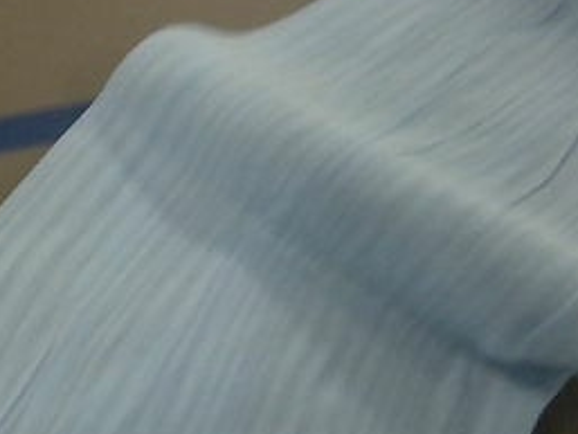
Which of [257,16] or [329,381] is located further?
[257,16]

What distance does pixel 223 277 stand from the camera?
263mm

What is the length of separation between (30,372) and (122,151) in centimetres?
6.6

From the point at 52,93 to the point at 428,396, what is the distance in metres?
0.13

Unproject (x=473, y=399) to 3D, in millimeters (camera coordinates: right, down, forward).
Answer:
(46, 46, 274)

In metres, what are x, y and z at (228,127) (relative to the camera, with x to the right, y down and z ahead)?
(-0.016, -0.024, 0.273)

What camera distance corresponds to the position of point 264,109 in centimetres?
27.5

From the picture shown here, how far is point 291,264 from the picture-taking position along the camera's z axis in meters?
0.27

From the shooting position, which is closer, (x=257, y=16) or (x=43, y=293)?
(x=43, y=293)

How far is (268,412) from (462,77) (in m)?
0.12

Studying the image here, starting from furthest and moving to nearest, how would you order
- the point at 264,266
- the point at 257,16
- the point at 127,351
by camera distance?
the point at 257,16
the point at 264,266
the point at 127,351

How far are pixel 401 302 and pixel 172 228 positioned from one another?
62 mm

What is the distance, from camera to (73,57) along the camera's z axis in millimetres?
291

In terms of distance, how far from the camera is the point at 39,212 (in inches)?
10.33

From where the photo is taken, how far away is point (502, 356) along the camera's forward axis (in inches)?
10.93

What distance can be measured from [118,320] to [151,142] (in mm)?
51

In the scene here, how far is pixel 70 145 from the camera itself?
0.27m

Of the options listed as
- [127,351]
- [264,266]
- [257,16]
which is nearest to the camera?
[127,351]

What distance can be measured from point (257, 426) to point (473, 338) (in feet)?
0.21

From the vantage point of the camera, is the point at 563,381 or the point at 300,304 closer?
the point at 300,304

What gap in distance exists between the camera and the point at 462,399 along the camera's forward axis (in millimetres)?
273

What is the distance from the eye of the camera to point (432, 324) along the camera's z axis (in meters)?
0.28

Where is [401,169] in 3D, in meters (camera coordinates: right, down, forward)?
(0.029, -0.012, 0.275)
